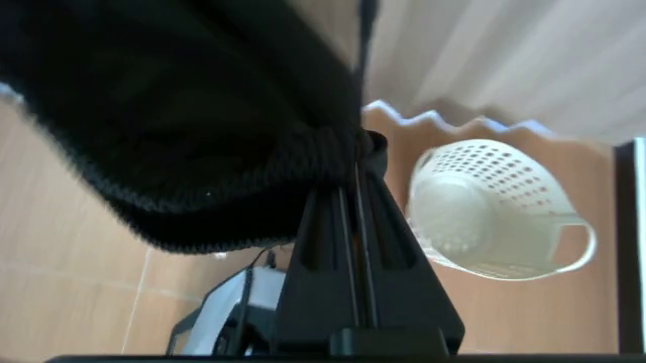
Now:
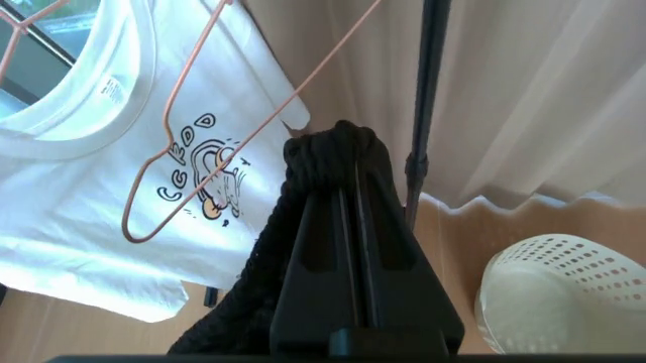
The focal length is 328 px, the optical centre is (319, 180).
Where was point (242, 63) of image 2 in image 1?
out of view
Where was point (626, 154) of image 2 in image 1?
[566, 74]
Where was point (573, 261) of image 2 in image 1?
[498, 173]
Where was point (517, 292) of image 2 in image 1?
[445, 200]
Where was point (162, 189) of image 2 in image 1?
out of view
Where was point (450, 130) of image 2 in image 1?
[413, 18]
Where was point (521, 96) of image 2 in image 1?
out of view
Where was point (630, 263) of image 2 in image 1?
[543, 172]
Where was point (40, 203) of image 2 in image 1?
out of view
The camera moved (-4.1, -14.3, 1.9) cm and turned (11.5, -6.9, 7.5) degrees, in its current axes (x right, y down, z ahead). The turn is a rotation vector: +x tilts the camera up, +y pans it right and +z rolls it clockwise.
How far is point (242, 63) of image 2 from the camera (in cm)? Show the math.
Match in image 1: out of view, so can't triangulate
Depth ≈ 50.5 cm
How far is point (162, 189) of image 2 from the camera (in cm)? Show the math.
Match in image 1: out of view, so can't triangulate
Depth ≈ 48.8 cm
